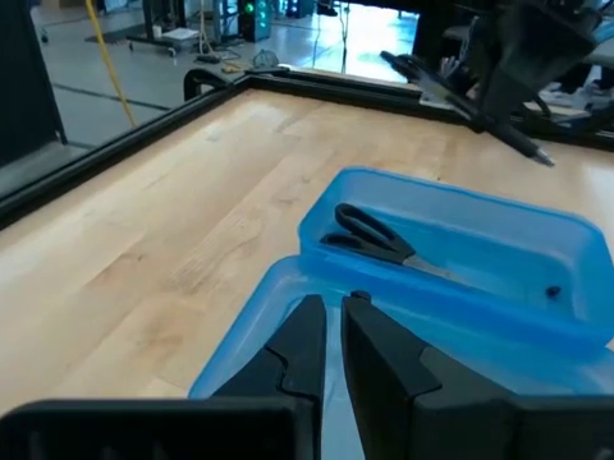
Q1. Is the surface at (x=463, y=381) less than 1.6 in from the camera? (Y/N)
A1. N

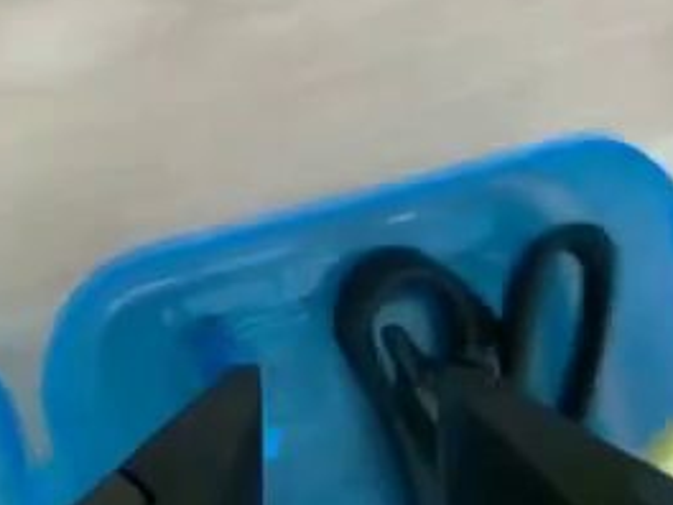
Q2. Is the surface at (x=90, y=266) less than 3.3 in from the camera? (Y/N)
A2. N

